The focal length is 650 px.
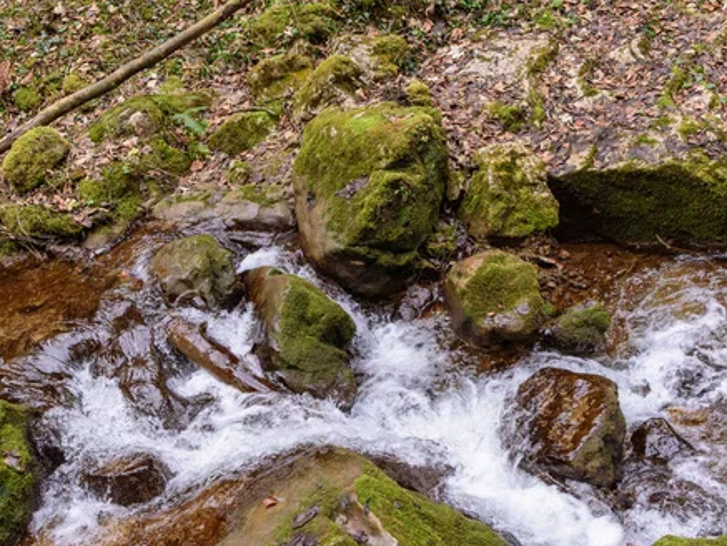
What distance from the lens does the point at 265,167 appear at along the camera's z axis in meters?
8.77

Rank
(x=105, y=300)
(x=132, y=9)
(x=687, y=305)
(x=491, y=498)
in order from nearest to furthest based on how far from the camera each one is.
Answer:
(x=491, y=498) < (x=687, y=305) < (x=105, y=300) < (x=132, y=9)

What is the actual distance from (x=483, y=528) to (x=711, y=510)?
1.83 m

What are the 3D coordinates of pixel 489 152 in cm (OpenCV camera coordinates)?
(146, -139, 753)

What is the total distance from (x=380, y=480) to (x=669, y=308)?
3817 millimetres

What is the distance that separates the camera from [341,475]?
15.2 feet

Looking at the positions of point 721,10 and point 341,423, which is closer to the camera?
point 341,423

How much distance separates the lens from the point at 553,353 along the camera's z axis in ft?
21.2

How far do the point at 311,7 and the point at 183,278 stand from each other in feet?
16.8

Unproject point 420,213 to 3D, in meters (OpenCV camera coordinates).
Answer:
(0.61, -0.64, 7.04)

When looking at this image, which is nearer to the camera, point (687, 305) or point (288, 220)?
point (687, 305)

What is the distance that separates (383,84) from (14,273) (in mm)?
5461

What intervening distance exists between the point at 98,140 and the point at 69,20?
3.51 metres

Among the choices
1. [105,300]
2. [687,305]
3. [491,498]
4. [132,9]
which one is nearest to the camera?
[491,498]

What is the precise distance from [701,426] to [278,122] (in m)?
6.51

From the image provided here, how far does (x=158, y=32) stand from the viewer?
1107 cm

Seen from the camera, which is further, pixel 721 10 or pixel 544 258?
pixel 721 10

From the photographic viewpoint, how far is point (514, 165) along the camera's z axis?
738 cm

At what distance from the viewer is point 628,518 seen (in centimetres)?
501

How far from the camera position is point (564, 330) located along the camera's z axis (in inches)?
251

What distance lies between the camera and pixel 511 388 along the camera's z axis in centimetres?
620

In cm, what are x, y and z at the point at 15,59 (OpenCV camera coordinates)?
(-589, -362, 1130)

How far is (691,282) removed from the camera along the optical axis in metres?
6.80
